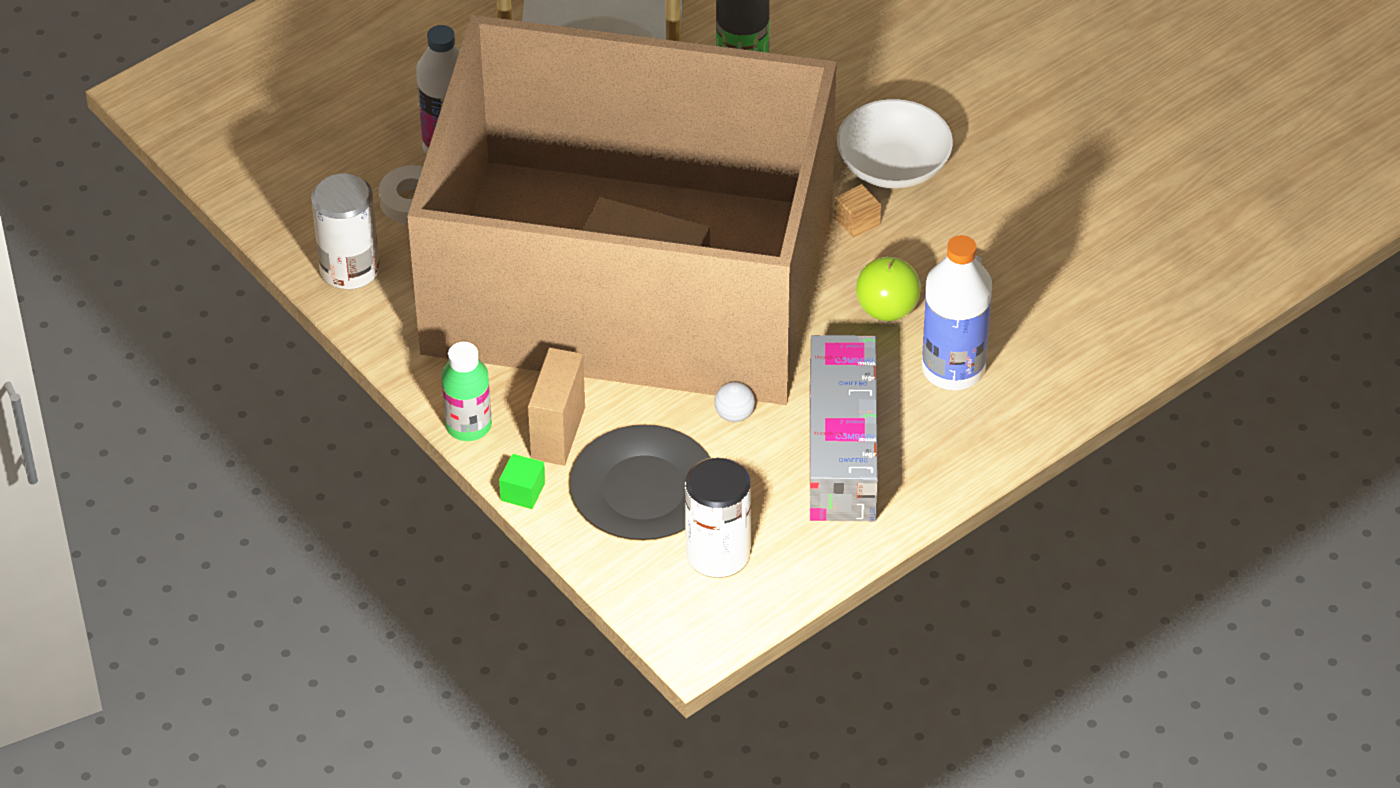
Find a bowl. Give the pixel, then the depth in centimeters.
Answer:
(894, 143), 444.3 centimeters

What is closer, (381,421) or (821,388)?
(821,388)

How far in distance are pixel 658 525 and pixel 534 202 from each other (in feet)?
1.59

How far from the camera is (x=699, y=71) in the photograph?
13.966 ft

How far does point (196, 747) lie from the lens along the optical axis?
4734mm

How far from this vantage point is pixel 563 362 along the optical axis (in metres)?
4.12

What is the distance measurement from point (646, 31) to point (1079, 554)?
90.2cm

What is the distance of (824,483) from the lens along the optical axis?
4052mm

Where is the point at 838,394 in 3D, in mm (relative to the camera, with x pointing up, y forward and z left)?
(-1, 4118, -144)

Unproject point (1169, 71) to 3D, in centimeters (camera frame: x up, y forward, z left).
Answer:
(36.9, 452.0, -53.7)

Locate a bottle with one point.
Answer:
(466, 394)

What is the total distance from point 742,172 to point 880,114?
190 millimetres

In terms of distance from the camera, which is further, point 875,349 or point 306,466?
point 306,466

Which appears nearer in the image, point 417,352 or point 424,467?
point 417,352

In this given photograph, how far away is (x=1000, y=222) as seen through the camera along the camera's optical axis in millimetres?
4371

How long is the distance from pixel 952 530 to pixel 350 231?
724 mm

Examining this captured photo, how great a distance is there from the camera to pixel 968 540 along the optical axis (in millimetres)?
4931

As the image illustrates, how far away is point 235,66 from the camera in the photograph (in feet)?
14.87

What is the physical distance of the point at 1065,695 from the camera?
477.7cm
